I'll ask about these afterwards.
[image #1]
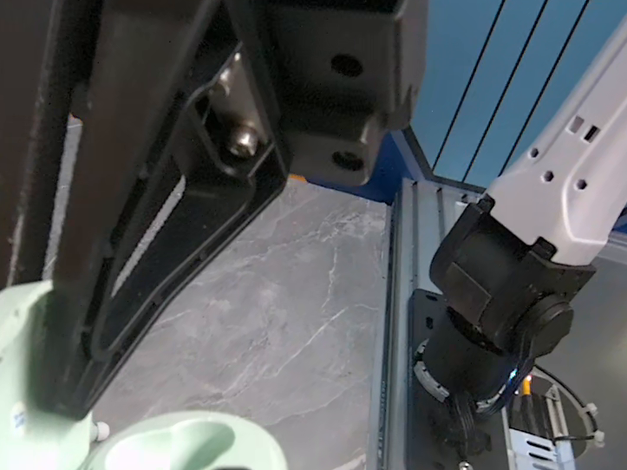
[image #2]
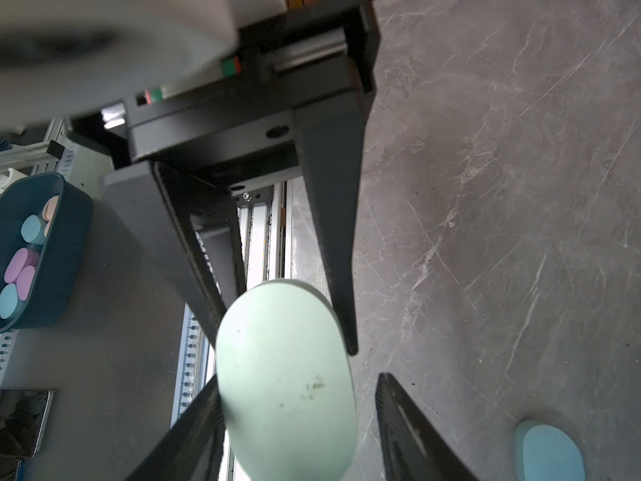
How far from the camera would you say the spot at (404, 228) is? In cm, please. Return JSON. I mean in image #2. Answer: {"estimate_cm": 33.7}
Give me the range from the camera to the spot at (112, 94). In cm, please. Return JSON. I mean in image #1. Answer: {"estimate_cm": 9.8}
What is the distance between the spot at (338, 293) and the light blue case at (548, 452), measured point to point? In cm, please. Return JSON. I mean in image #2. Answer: {"estimate_cm": 27.0}
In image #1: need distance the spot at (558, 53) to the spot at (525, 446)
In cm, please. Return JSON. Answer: {"estimate_cm": 38.8}
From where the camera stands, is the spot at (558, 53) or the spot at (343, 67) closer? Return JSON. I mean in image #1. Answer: {"estimate": "spot at (343, 67)"}
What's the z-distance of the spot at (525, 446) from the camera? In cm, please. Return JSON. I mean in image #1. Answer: {"estimate_cm": 48.2}
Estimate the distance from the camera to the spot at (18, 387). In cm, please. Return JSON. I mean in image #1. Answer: {"estimate_cm": 8.6}
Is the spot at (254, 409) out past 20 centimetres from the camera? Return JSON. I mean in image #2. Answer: {"estimate": false}
